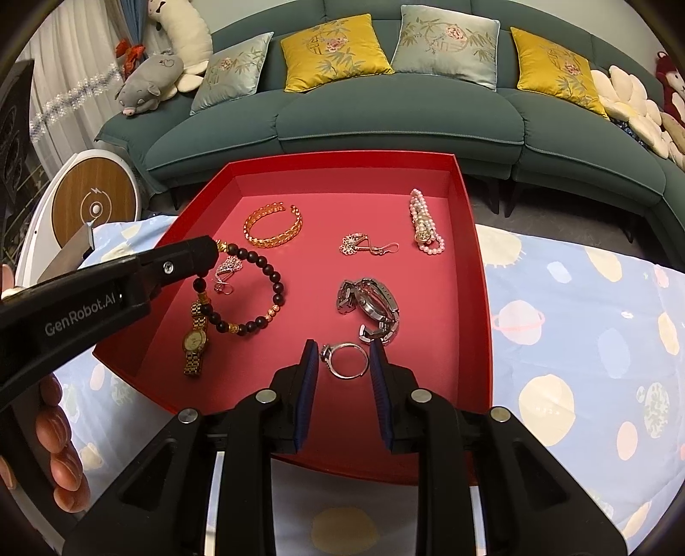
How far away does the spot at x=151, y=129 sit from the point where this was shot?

81.5 centimetres

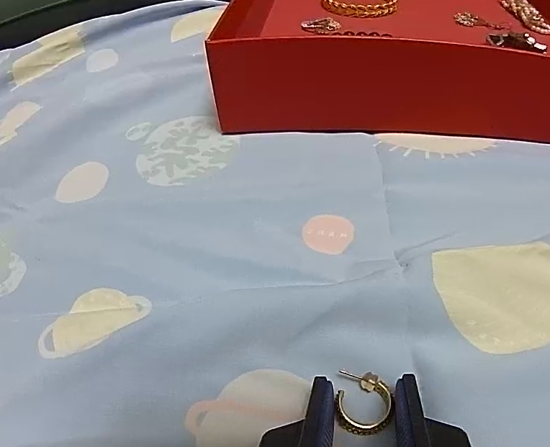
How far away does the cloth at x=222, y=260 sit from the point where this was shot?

15.9 centimetres

